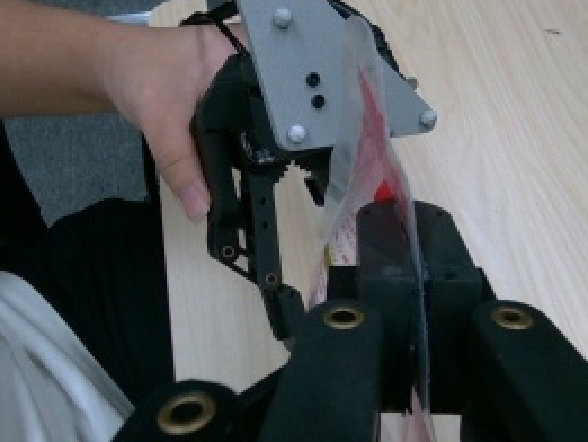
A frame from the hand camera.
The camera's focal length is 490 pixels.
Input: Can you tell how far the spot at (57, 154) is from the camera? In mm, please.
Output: 1166 millimeters
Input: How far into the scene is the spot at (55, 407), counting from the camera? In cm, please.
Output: 36.2 centimeters
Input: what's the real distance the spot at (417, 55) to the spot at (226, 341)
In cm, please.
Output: 29.7 centimeters
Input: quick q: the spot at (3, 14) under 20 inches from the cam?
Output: Yes
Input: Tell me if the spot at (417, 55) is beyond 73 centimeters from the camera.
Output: No
